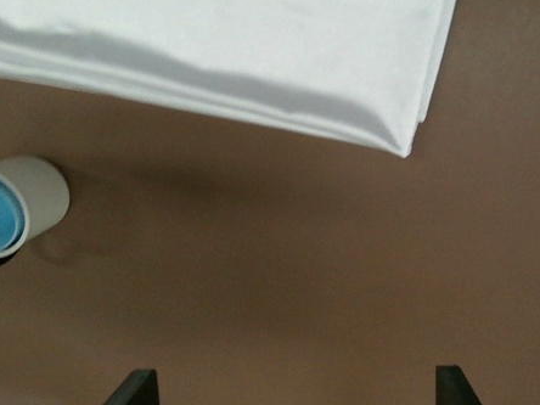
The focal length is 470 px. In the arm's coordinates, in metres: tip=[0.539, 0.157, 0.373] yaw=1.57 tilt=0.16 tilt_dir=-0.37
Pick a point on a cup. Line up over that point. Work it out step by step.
Cup: pixel (1, 203)
Going straight down, the gripper lands at: (336, 166)
Offset right in the picture ≈ -0.323 m
Offset up in the picture ≈ -0.016 m
Picture right, in the arm's axes = (cos(yaw), sin(yaw)) = (cos(1.57), sin(1.57)) = (0.001, 1.000)
Picture up, in the arm's axes = (-sin(yaw), cos(yaw)) = (-1.000, 0.001)
Move = offset right × picture right + offset up × picture up = -0.323 × (0.001, 1.000) + (-0.016) × (-1.000, 0.001) = (0.016, -0.323) m
Goal = tip + move = (0.539, 0.157) + (0.016, -0.323) = (0.555, -0.166) m
Length of the move = √(0.016² + (-0.323)²) = 0.323 m
Lined up before moving (within 0.02 m)? 0.323 ≥ 0.02, so no
